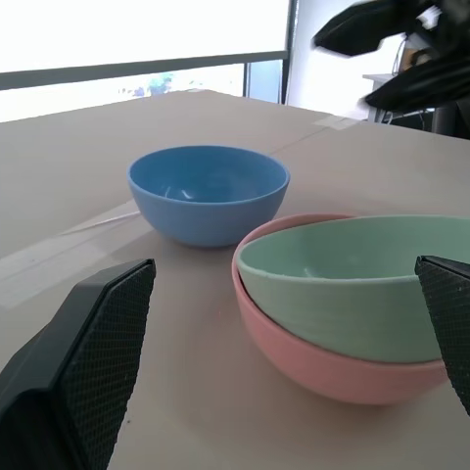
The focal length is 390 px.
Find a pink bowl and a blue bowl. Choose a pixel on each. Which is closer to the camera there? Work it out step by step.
Pink bowl: pixel (340, 377), depth ≈ 16.9 cm
Blue bowl: pixel (203, 195), depth ≈ 40.5 cm
Compare the depths: 16.9 < 40.5
Closer to the camera: pink bowl
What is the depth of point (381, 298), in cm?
14.1
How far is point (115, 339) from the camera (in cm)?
7.4
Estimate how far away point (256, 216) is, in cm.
31.1
